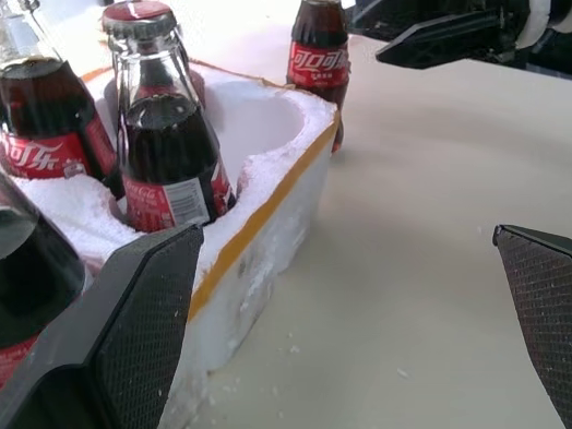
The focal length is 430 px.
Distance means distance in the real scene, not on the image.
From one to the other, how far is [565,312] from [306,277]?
23.4cm

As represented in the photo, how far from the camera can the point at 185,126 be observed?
195mm

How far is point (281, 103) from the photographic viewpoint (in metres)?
0.295

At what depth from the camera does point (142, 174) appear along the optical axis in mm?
198

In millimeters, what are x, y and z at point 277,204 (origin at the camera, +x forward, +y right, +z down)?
(234, -4, -5)

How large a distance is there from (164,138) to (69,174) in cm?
7.8

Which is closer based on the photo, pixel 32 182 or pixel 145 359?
pixel 145 359

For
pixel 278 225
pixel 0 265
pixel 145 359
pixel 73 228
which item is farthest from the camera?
pixel 278 225

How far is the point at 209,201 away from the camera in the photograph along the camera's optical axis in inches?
8.38

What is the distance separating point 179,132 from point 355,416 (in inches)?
6.82

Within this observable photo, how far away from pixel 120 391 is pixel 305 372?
203 millimetres

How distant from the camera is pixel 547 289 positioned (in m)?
0.079

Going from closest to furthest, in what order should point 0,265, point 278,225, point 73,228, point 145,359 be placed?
point 145,359, point 0,265, point 73,228, point 278,225

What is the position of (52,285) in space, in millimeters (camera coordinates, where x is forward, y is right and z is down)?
(144, -75, 23)

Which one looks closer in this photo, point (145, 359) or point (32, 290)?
point (145, 359)

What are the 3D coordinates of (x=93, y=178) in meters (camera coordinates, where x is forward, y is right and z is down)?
(0.231, -0.101, -0.019)

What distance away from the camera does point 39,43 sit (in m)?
0.214

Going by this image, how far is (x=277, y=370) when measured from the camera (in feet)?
0.831

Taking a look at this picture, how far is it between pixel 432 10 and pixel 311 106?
120 mm

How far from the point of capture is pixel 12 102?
0.217 metres

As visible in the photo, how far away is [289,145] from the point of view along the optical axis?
0.822ft

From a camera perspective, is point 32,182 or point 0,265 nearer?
point 0,265

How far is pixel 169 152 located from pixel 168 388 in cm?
13.2
